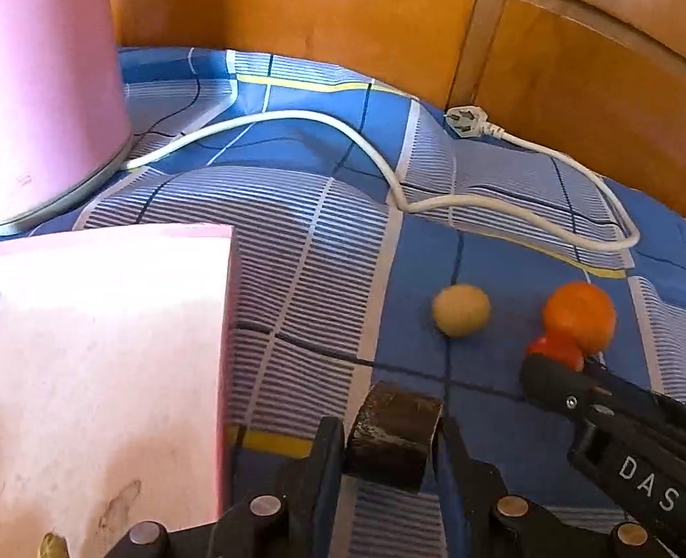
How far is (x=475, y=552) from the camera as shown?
0.190 feet

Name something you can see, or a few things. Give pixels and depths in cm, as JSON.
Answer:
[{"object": "dark brown fruit", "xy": [394, 435], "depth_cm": 10.7}, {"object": "bed", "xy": [509, 171], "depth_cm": 28.1}, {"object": "pink box", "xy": [62, 364], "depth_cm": 14.4}]

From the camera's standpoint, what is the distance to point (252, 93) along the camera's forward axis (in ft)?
1.088

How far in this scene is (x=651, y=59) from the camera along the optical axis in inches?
9.99

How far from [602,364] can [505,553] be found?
0.563 feet

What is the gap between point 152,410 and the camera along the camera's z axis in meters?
0.136

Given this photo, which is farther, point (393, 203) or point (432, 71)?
point (432, 71)

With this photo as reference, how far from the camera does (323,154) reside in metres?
0.264

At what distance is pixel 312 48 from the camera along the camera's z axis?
325 mm

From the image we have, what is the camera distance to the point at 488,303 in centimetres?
17.9

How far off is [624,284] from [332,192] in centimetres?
20.2

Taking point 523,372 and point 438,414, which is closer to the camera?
point 438,414

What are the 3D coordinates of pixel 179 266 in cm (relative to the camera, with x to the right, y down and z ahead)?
(-7.2, -0.7, 16.8)

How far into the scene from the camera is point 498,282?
20.3cm

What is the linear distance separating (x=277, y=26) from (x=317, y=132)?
12.5cm

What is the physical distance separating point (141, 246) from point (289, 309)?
0.074 m

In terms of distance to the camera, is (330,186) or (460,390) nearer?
(460,390)

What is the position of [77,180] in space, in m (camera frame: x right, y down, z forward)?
(-0.170, -0.067, 0.211)
